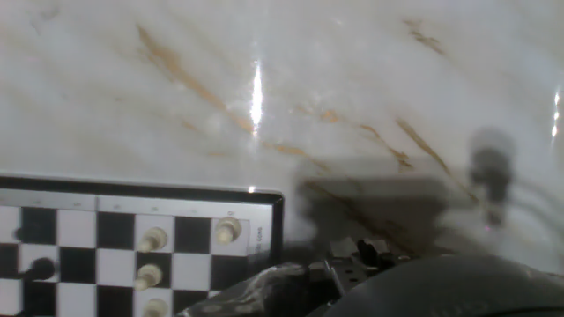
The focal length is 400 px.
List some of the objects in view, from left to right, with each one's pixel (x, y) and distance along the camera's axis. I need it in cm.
black chess piece: [33, 231]; 23.9 cm
black chess piece: [42, 269]; 24.0 cm
black and white chessboard: [116, 249]; 24.0 cm
white chess piece: [149, 276]; 24.0 cm
white chess piece: [155, 239]; 23.9 cm
white chess piece: [227, 230]; 23.8 cm

